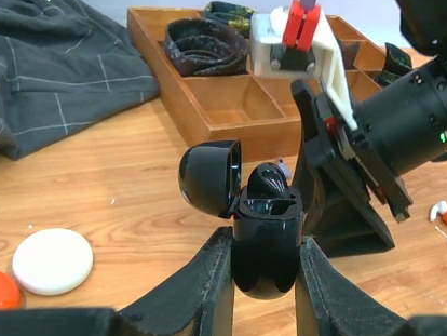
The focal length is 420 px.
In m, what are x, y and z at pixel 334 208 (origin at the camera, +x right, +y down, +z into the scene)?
(0.073, 0.026, 0.273)

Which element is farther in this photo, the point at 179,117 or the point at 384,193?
the point at 179,117

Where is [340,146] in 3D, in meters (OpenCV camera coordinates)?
(0.067, -0.012, 0.238)

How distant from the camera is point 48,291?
281mm

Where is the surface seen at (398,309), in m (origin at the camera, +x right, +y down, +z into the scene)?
(0.142, 0.115, 0.325)

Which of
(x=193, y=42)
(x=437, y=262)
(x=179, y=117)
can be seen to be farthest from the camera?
(x=193, y=42)

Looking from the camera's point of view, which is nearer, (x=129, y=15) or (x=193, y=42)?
(x=193, y=42)

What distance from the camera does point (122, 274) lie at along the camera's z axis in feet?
1.02

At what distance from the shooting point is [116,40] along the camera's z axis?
1.626 ft

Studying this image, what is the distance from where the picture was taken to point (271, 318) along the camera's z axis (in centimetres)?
30.1

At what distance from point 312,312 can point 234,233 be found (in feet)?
0.14

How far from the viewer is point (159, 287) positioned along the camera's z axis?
96mm

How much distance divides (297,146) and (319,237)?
17.4 centimetres

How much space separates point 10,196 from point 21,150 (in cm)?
5.0

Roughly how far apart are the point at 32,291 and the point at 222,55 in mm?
315

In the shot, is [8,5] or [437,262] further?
[8,5]

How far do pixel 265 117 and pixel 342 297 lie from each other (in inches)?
14.99

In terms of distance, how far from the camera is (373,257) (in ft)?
1.19

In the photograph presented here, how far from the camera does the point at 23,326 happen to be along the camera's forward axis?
0.115ft

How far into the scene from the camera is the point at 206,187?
0.12m

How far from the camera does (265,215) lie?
0.12m

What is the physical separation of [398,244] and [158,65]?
31.6cm

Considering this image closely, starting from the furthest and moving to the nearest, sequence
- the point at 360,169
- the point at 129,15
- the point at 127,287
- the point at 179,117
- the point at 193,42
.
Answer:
the point at 129,15, the point at 193,42, the point at 179,117, the point at 127,287, the point at 360,169
